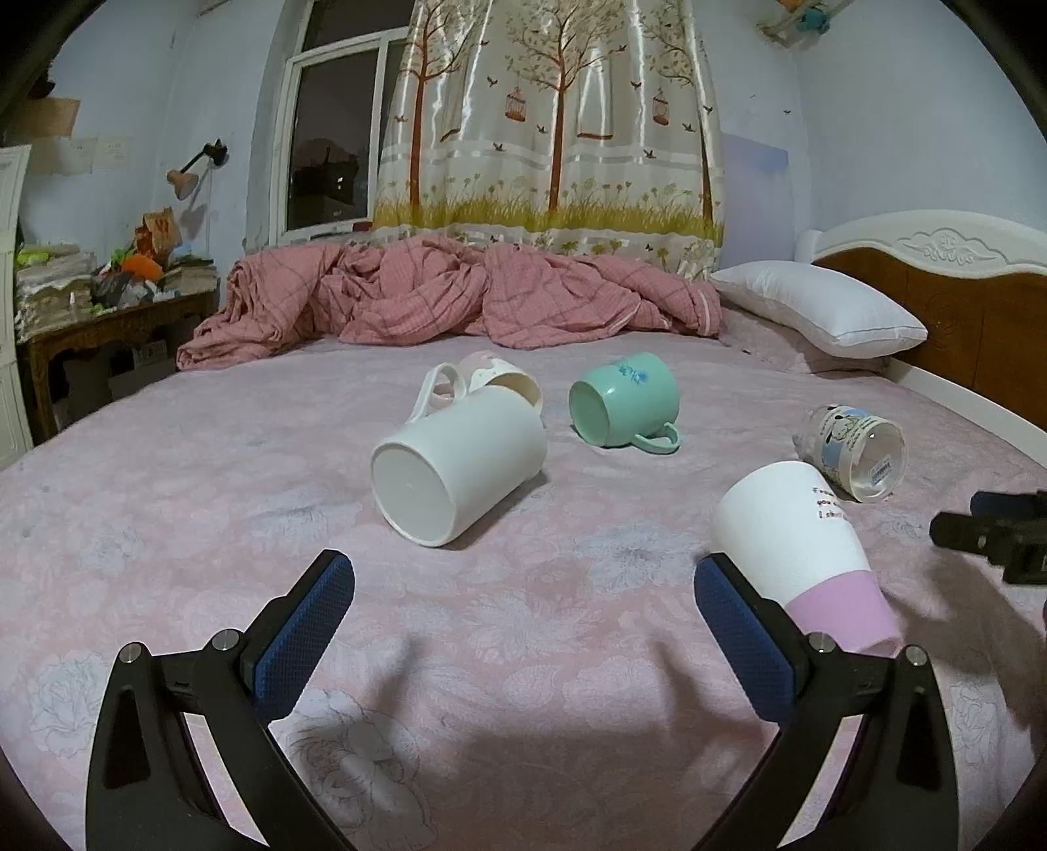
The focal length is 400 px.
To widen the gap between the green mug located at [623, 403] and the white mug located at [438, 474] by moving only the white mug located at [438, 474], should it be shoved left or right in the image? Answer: left
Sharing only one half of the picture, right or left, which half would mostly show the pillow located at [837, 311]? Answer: right
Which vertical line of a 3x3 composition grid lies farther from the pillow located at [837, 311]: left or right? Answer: left
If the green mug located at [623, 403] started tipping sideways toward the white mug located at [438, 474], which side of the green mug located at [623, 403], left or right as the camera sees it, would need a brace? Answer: left
